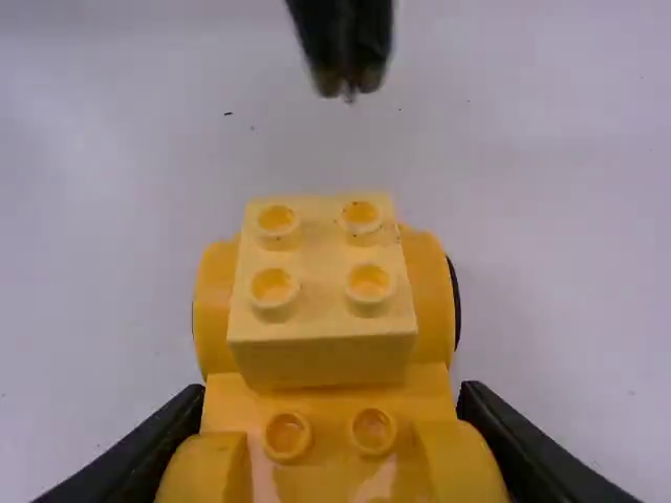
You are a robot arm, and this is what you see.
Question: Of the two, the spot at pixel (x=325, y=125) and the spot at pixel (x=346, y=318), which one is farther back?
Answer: The spot at pixel (x=325, y=125)

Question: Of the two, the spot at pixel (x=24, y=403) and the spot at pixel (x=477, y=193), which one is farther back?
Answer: The spot at pixel (x=477, y=193)

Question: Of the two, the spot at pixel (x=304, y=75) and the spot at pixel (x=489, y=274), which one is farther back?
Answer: The spot at pixel (x=304, y=75)

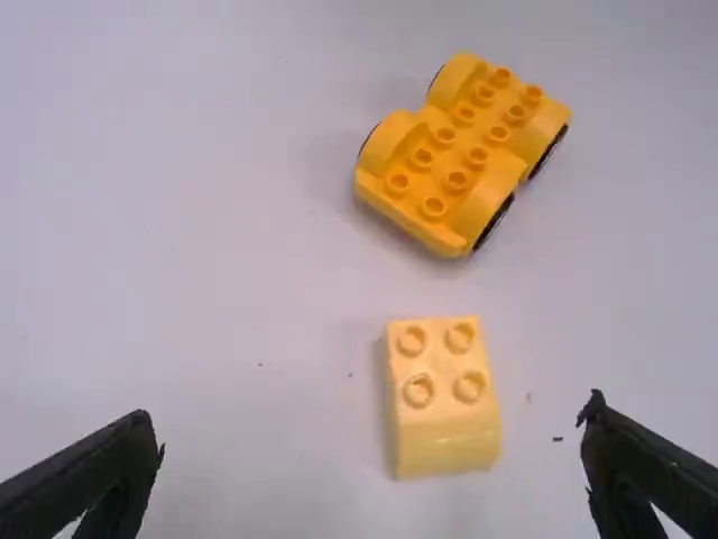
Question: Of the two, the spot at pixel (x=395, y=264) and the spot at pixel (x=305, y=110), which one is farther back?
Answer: The spot at pixel (x=305, y=110)

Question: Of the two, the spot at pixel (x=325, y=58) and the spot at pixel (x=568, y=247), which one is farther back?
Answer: The spot at pixel (x=325, y=58)

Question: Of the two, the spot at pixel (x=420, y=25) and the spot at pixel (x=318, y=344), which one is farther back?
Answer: The spot at pixel (x=420, y=25)

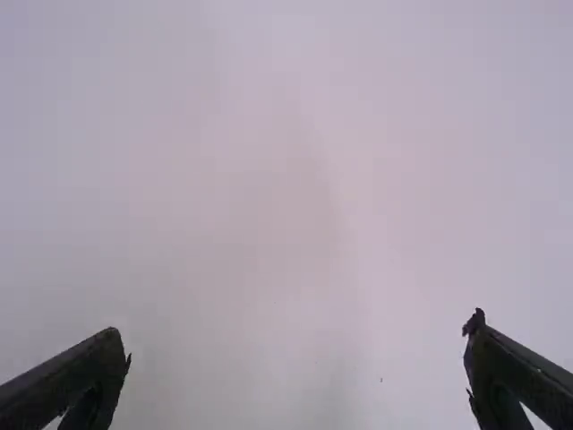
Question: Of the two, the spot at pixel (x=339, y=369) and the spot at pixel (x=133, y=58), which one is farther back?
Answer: The spot at pixel (x=133, y=58)

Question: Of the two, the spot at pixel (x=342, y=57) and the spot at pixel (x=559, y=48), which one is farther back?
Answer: The spot at pixel (x=559, y=48)

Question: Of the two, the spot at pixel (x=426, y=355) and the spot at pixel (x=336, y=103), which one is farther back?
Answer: The spot at pixel (x=336, y=103)

